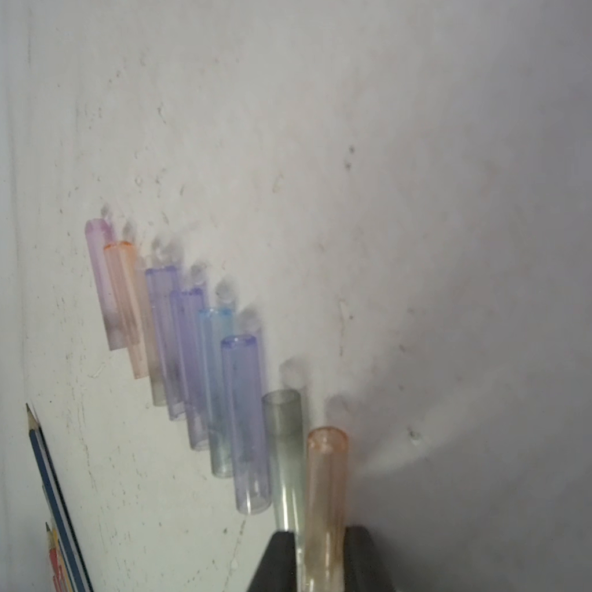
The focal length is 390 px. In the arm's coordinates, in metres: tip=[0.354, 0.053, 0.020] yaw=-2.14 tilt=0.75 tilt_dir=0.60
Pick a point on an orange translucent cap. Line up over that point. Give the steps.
Orange translucent cap: pixel (326, 500)
Where the gripper would land: (320, 549)
Offset right in the picture ~ 0.001 m
Offset up in the picture ~ 0.012 m
Picture right, in the arm's axes = (cos(yaw), sin(yaw)) = (cos(-2.14), sin(-2.14)) = (-0.539, -0.842)
Picture up, in the arm's axes = (-sin(yaw), cos(yaw)) = (0.842, -0.539)
Move = offset right * picture right + offset up * picture up = 0.001 * (-0.539, -0.842) + 0.012 * (0.842, -0.539) = (0.010, -0.007) m
Target = tip + move = (0.354, 0.053) + (0.010, -0.007) = (0.364, 0.046) m
Distance to move = sqrt(0.010**2 + (-0.007)**2) = 0.012 m
Lined up before the move (within 0.02 m)? 0.012 < 0.02, so yes
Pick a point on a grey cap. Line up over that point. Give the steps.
Grey cap: pixel (286, 453)
Where the gripper would land: (320, 549)
Offset right in the picture ~ -0.014 m
Offset up in the picture ~ 0.018 m
Picture right, in the arm's axes = (cos(yaw), sin(yaw)) = (cos(-2.14), sin(-2.14)) = (-0.539, -0.842)
Picture up, in the arm's axes = (-sin(yaw), cos(yaw)) = (0.842, -0.539)
Move = offset right * picture right + offset up * picture up = -0.014 * (-0.539, -0.842) + 0.018 * (0.842, -0.539) = (0.023, 0.002) m
Target = tip + move = (0.354, 0.053) + (0.023, 0.002) = (0.377, 0.055) m
Distance to move = sqrt(0.023**2 + 0.002**2) = 0.023 m
Lined up before the move (within 0.02 m)? 0.023 >= 0.02, so no
